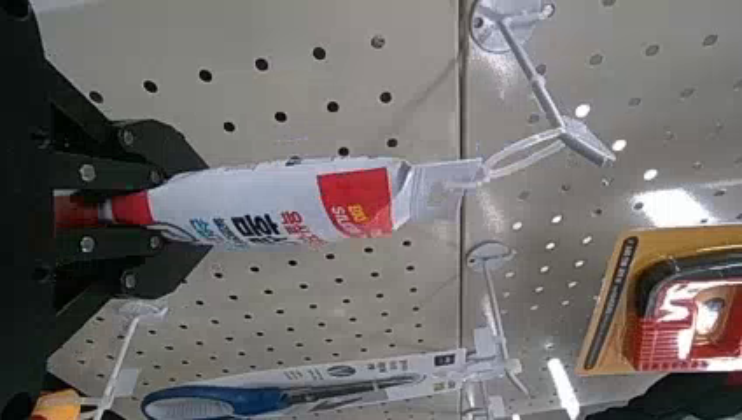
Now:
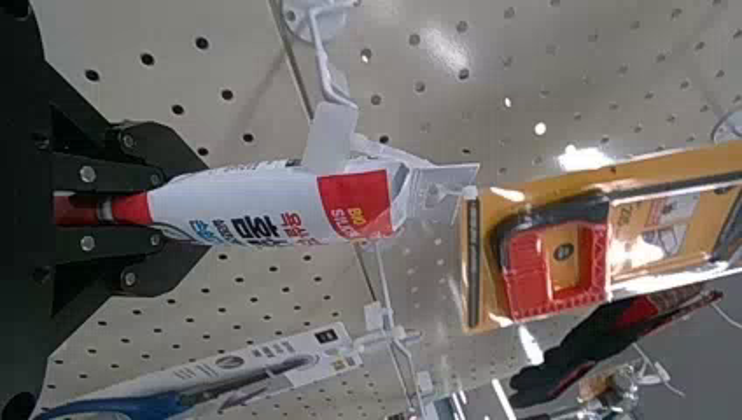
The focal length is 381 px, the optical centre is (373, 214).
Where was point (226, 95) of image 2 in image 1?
[384, 97]
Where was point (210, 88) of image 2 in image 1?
[372, 88]
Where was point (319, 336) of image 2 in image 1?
[437, 359]
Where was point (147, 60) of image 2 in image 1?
[319, 53]
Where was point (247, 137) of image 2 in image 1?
[391, 142]
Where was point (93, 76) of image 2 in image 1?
[262, 64]
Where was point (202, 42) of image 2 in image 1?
[378, 40]
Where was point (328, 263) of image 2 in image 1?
[428, 275]
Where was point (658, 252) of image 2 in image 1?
out of view
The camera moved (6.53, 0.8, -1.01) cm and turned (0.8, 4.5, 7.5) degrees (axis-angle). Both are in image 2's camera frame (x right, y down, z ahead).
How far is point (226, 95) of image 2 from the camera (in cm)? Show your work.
Match in image 1: (384, 97)
Lens distortion: small
Corrected for the turn = (384, 97) rotated by (-0.8, -4.5, -7.5) degrees = (339, 104)
Disparity in x = 339 - 226 = 113 px
Pixels from centre = 339 - 373 = -34 px
Depth = (focal length * move right - pixels from centre * move ahead) / disparity = (381 * 6.53 - (-34) * (-1.01)) / 113 = (2487.93 - 34.34) / 113 = 2453.59 / 113 = 21.7 cm
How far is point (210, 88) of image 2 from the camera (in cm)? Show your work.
Match in image 1: (372, 88)
Lens distortion: small
Corrected for the turn = (372, 88) rotated by (-0.8, -4.5, -7.5) degrees = (326, 96)
Disparity in x = 326 - 210 = 116 px
Pixels from centre = 326 - 373 = -47 px
Depth = (focal length * move right - pixels from centre * move ahead) / disparity = (381 * 6.53 - (-47) * (-1.01)) / 116 = (2487.93 - 47.47) / 116 = 2440.46 / 116 = 21.0 cm
